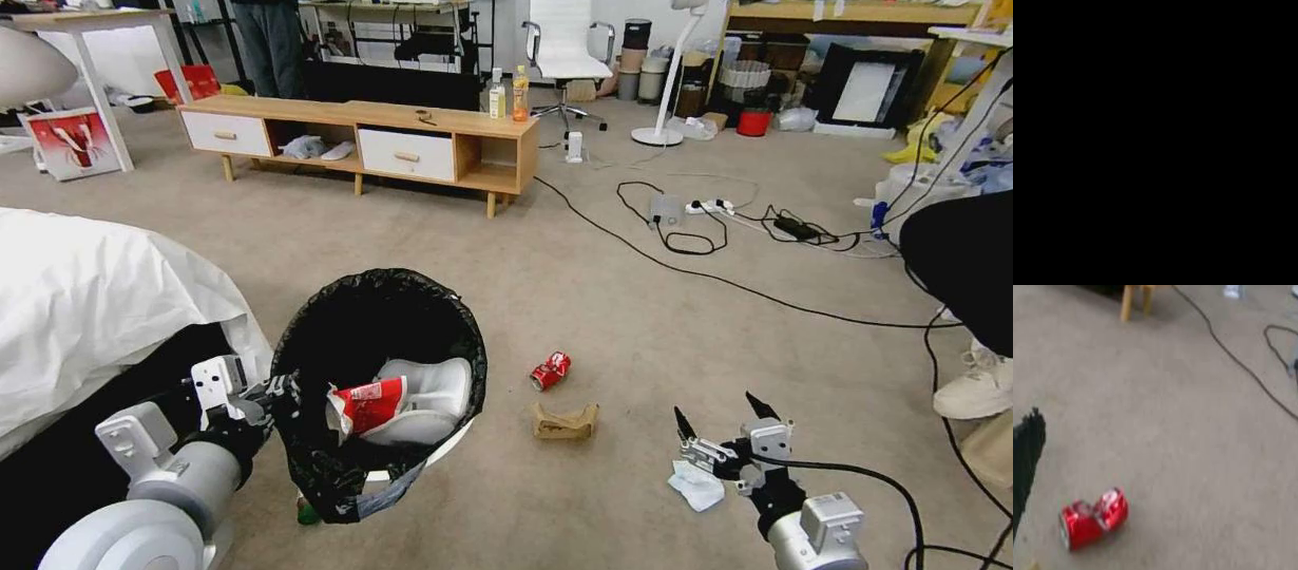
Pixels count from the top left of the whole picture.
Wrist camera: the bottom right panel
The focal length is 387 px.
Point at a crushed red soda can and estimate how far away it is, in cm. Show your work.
Position in the image: (1093, 517)
Endpoints: (1061, 531), (1127, 504)
Span in the image = sqrt((1127 - 1061)**2 + (531 - 504)**2) = 71 px
Real span ~ 12.7 cm
Depth = focal length * real span / span in the image = 387 * 12.7 / 71 = 69.2 cm
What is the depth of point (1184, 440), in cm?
102.3
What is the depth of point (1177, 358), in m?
1.42
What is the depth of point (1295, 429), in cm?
118.4
